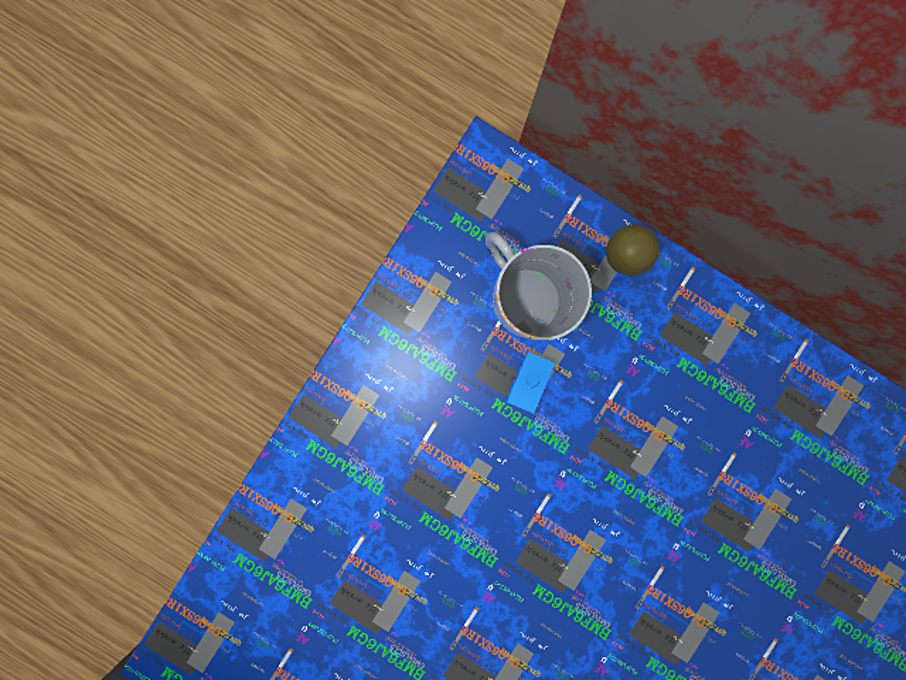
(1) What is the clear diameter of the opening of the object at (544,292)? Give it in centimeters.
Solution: 9
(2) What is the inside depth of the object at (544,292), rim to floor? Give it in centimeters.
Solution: 11
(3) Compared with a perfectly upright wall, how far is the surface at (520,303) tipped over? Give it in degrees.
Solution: 90
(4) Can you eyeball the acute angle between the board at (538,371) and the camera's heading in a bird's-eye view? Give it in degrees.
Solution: 25
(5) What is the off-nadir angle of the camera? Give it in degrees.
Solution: 0
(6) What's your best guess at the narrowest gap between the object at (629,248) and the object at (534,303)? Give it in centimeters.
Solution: 6
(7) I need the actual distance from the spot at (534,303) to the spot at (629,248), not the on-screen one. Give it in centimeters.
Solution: 12
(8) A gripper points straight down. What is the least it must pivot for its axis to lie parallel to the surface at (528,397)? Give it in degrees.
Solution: 90
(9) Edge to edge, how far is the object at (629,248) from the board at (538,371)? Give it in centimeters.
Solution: 12
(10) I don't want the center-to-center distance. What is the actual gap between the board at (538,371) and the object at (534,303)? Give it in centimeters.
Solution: 2
